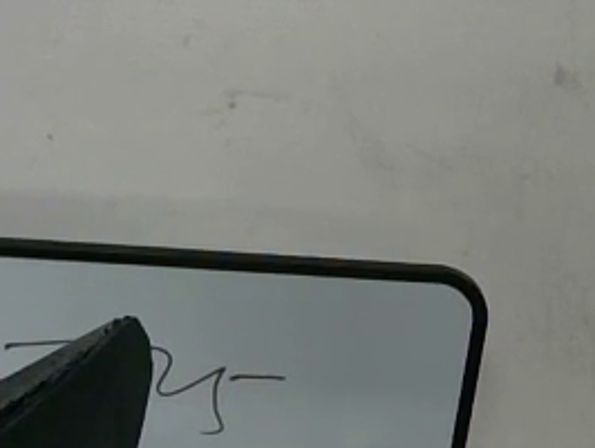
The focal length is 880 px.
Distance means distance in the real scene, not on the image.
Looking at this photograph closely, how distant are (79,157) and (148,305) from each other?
0.180 metres

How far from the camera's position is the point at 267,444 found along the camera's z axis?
0.344m

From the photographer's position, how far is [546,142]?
1.619ft

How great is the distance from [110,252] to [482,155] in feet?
0.810

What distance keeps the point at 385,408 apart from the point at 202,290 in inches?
3.31

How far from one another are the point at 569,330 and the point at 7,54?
33.6 cm

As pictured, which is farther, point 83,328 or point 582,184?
point 582,184

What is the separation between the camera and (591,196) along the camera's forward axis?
1.597 feet

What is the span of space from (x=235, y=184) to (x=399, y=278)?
18.3cm

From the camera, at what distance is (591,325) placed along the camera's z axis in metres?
0.468

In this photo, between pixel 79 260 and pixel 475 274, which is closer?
pixel 79 260

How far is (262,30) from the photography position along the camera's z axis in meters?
0.501

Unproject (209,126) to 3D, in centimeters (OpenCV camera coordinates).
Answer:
(-4.6, -5.2, 48.6)

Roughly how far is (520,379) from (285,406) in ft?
0.569

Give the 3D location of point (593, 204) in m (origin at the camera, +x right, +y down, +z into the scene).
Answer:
(0.169, -0.011, 0.485)

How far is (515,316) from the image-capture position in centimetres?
46.7

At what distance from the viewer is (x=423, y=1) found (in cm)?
51.2

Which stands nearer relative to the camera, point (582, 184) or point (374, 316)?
point (374, 316)

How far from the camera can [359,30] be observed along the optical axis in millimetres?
505

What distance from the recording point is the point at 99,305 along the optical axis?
0.321 meters

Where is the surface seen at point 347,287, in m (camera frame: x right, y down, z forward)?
(0.019, 0.023, 0.316)
